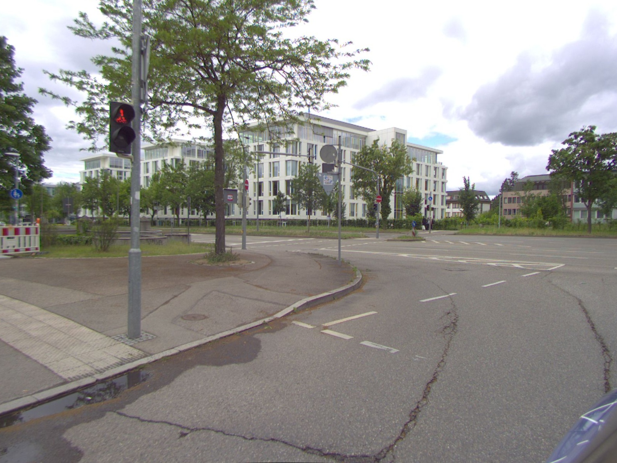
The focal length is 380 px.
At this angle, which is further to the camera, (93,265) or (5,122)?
(5,122)

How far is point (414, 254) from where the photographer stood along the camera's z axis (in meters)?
18.9

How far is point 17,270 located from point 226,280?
5.43m

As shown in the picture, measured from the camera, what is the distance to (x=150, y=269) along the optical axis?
9734mm

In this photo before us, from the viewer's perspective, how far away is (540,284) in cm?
988

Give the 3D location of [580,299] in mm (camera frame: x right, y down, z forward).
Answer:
(5489, 1318, 8117)

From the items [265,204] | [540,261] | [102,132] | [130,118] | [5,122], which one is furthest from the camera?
[265,204]

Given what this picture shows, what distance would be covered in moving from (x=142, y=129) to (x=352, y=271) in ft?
24.8

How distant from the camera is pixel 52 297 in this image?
20.4 ft

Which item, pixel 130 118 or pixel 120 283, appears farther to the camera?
pixel 120 283

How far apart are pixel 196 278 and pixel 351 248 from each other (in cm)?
1468

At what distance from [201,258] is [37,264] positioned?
467 centimetres

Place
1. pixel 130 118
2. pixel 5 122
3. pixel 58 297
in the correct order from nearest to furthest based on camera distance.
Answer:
pixel 130 118 < pixel 58 297 < pixel 5 122

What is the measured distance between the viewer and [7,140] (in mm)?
19271

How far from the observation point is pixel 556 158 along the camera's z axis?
33772 mm

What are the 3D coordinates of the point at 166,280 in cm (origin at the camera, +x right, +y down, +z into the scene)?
(-314, 104, 826)

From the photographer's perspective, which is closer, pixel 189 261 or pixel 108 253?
pixel 189 261

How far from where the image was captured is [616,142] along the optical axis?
32.4 m

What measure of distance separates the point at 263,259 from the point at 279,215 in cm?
5839

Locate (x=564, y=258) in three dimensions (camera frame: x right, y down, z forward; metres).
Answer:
(10.69, 1.07, 16.69)

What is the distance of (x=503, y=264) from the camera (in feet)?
48.2

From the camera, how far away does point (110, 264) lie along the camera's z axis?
1047 cm

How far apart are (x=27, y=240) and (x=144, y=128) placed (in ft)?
55.5
